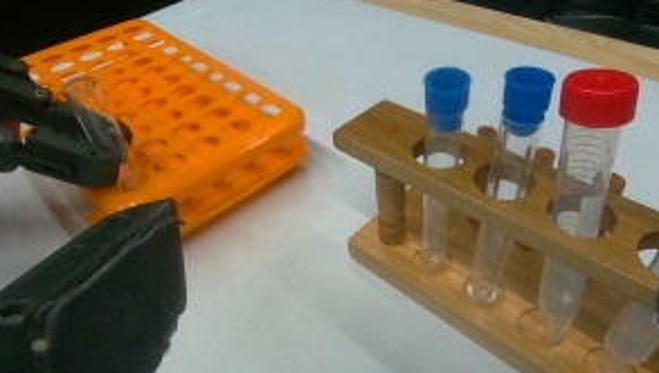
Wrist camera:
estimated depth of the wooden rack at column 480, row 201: 7 inches.
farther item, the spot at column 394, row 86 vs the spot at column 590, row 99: The spot at column 394, row 86.
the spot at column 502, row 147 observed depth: 7 inches.
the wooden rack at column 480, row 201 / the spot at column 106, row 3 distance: 47 inches.
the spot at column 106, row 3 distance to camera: 45 inches.
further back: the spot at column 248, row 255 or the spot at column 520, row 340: The spot at column 248, row 255.
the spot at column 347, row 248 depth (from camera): 11 inches.
